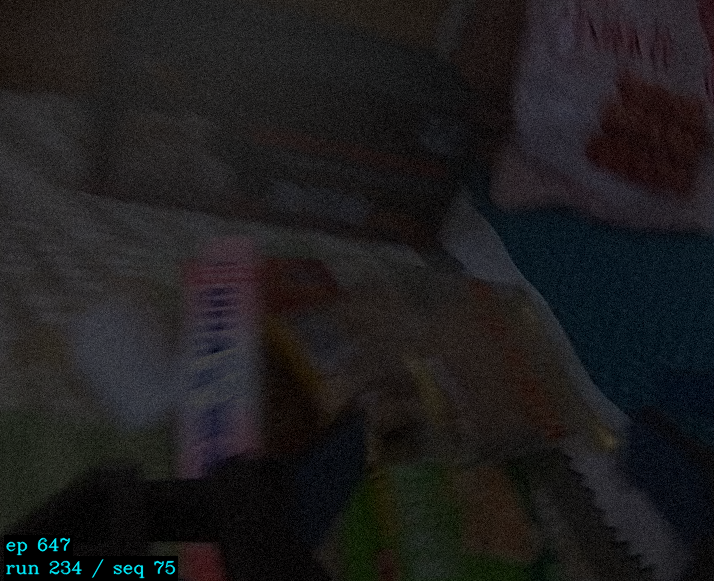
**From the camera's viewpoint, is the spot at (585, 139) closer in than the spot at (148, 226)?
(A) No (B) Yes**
A

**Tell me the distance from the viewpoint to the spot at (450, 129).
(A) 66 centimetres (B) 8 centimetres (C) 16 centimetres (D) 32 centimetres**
D

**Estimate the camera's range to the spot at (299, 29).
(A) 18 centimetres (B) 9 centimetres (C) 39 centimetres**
C

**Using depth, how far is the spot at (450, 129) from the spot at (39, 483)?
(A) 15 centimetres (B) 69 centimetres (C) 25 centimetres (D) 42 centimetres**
C

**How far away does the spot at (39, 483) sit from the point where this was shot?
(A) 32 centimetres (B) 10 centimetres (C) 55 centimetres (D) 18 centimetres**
D

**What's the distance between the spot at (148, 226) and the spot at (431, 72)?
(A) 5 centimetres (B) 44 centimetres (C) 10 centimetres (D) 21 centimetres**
D

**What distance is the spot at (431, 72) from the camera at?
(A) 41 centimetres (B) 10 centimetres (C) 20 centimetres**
A

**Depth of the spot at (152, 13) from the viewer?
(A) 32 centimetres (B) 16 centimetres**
A

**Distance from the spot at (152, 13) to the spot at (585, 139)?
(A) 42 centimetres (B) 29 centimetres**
B

